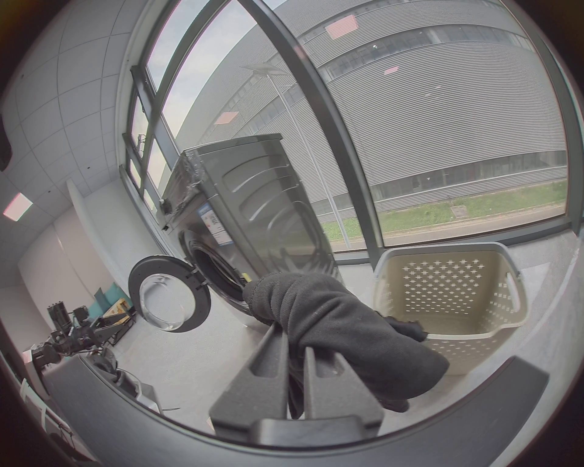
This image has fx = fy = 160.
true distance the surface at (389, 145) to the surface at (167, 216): 963 millimetres.
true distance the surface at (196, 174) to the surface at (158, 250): 4048 millimetres.
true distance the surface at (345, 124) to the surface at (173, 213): 792 millimetres.
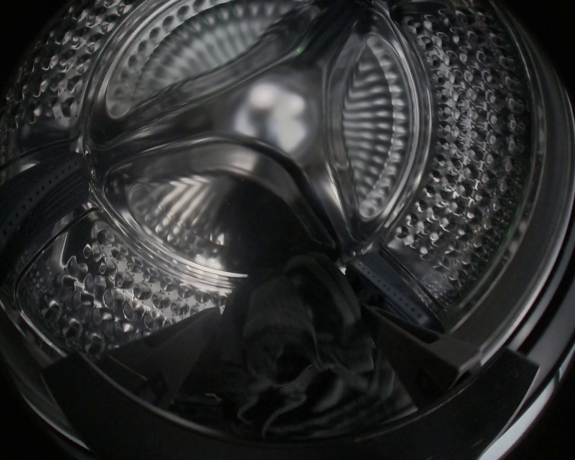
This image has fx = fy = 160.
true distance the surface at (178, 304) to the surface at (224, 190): 167 millimetres.
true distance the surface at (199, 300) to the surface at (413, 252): 333 millimetres.
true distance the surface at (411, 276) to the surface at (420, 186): 146 millimetres.
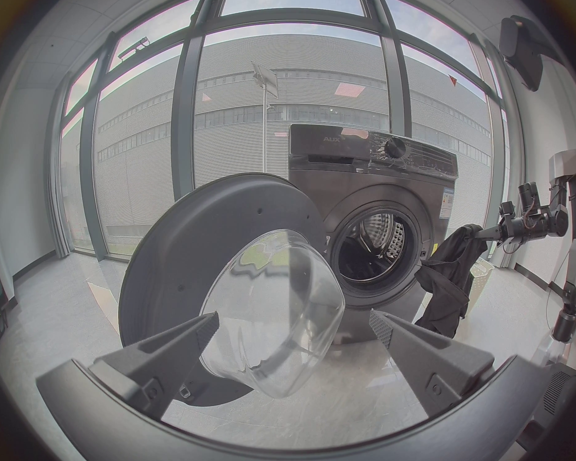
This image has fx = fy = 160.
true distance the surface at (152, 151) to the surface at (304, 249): 1337 millimetres.
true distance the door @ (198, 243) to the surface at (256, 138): 1040 millimetres.
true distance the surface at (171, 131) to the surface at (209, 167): 369 millimetres.
